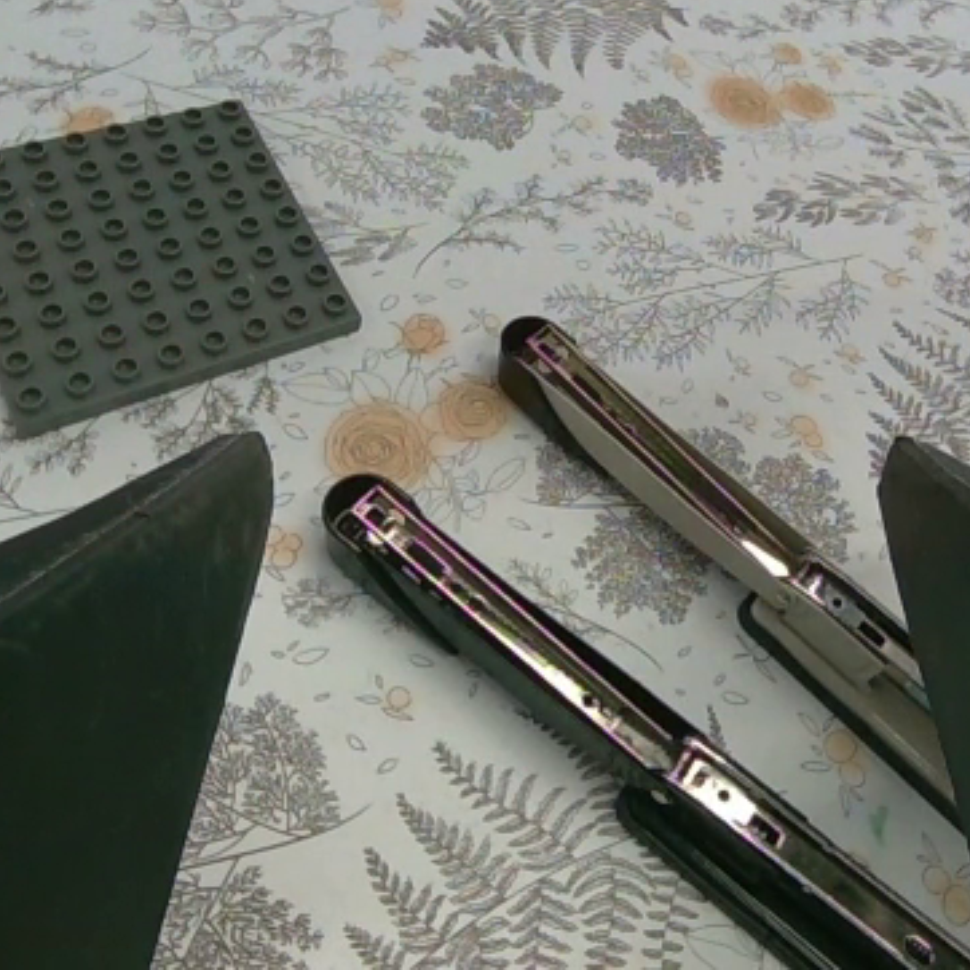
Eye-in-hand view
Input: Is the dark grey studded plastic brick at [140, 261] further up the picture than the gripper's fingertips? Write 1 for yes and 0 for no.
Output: 1.
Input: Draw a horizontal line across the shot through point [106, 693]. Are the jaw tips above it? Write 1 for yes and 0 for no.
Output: 1.
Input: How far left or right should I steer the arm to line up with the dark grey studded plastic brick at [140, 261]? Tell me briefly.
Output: Approximately 17.0 cm to the left.
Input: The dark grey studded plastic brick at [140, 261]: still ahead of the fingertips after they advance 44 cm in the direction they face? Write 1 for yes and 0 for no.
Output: 0
